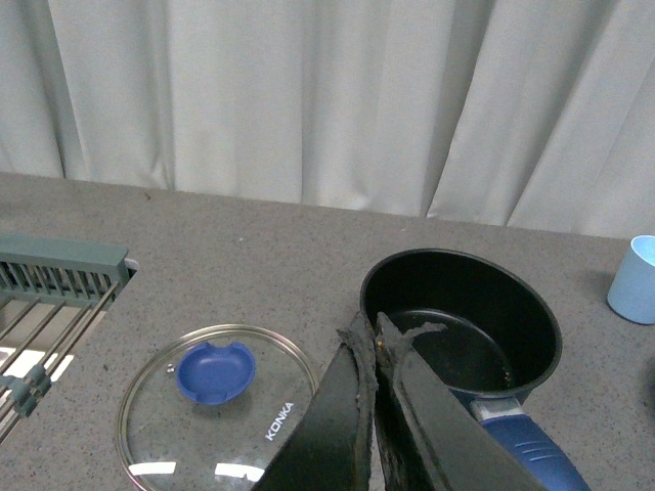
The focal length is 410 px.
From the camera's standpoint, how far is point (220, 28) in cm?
50.5

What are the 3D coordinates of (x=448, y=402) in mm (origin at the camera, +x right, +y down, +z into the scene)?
(21, 26, 70)

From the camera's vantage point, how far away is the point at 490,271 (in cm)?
41.3

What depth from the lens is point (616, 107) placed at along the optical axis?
1.668 feet

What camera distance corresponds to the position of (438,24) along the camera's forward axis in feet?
1.55

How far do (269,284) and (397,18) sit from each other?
0.35m

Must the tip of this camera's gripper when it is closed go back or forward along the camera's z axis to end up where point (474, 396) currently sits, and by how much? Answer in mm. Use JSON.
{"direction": "forward", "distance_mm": 184}

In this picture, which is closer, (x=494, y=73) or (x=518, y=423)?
(x=518, y=423)

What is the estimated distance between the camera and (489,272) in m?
0.41

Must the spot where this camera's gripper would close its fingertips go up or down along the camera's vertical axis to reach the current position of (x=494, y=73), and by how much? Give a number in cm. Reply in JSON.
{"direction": "up", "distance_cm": 23.4}

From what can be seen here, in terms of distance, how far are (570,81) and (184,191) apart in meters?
0.57

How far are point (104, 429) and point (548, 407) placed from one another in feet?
1.30

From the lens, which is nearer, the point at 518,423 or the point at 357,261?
the point at 518,423

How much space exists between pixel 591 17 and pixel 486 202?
0.26m

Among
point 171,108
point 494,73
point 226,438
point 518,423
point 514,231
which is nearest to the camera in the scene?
point 518,423

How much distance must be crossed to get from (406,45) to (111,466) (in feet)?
1.72

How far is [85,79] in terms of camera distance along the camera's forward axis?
1.815 feet

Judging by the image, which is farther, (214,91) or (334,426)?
(214,91)

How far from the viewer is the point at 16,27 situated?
538mm

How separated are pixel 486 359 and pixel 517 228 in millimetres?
296

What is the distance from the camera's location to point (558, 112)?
533 millimetres

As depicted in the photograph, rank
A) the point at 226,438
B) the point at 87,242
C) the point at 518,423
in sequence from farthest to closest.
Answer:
the point at 87,242, the point at 226,438, the point at 518,423

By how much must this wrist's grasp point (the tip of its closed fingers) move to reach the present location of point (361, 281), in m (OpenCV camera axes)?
(0.032, 0.018, 0.405)

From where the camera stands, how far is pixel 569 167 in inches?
22.13

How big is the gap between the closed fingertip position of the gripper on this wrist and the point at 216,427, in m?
0.29

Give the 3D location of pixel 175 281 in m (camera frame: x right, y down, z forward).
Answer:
(-0.181, 0.036, 0.487)

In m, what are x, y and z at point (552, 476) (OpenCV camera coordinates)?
(0.128, 0.128, 0.231)
